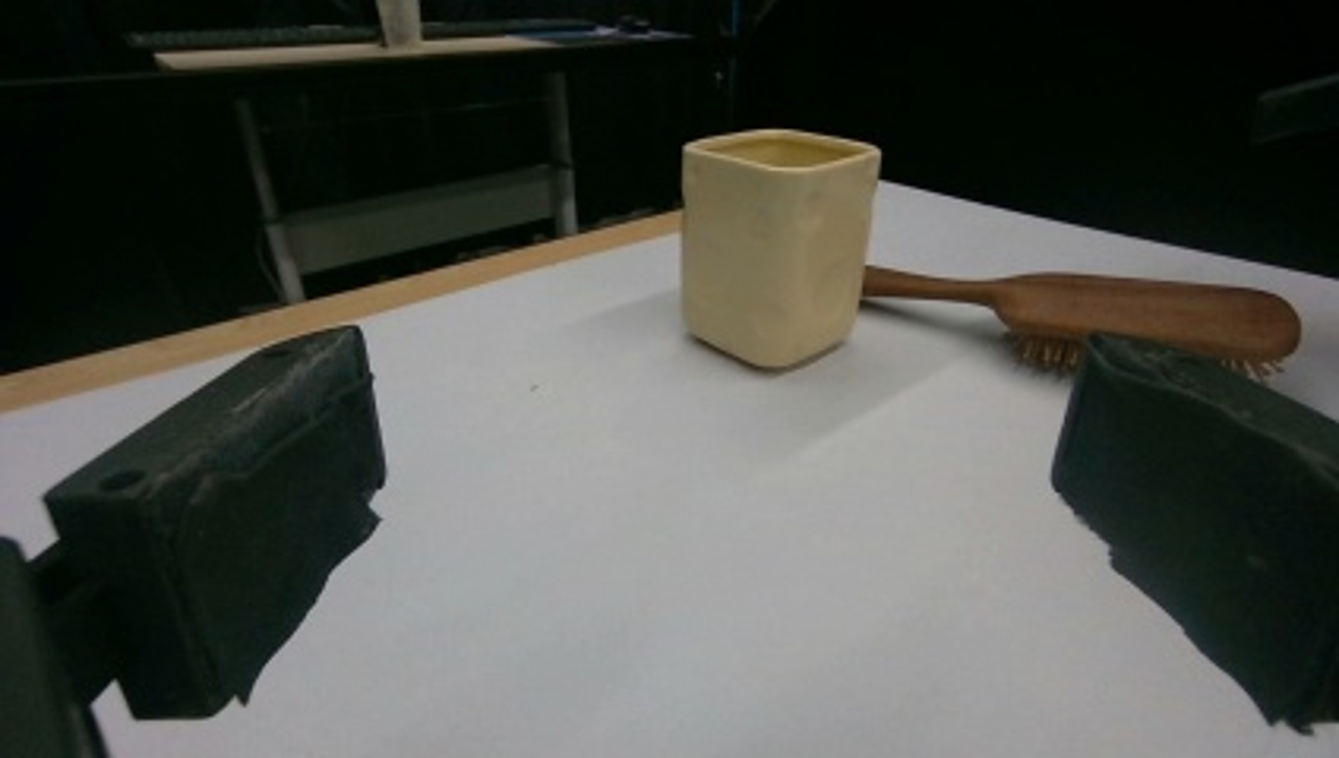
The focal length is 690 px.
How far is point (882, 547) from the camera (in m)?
0.256
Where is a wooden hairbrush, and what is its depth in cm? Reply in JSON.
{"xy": [1233, 323], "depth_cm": 32.7}
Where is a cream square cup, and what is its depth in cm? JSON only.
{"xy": [778, 181], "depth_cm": 31.2}
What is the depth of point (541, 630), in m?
0.221
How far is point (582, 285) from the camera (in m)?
0.476
